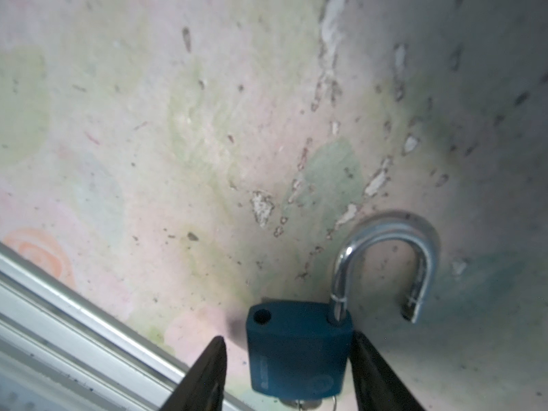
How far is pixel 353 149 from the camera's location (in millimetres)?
64

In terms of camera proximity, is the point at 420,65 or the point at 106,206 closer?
the point at 420,65

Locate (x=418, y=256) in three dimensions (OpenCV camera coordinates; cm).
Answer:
(4.6, 1.5, 7.1)

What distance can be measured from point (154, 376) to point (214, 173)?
11.6cm

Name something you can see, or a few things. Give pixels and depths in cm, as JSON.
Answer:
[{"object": "blue padlock", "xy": [297, 355], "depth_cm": 8.0}, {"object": "key", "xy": [297, 398], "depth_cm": 8.6}]

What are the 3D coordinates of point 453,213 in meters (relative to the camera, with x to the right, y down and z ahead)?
(0.053, 0.002, 0.066)

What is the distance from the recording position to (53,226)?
0.305ft

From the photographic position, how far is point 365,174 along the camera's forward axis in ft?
0.217

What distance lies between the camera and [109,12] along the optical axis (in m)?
0.062

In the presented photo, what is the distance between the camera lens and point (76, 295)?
4.24 inches

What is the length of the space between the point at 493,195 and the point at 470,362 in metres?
0.068

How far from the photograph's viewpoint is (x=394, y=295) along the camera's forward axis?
0.261 feet

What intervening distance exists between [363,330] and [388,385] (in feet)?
0.082

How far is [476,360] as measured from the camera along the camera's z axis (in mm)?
85

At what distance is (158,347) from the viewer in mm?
113

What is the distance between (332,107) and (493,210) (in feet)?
0.178

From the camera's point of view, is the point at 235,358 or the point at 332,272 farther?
the point at 235,358

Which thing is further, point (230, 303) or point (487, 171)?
point (230, 303)
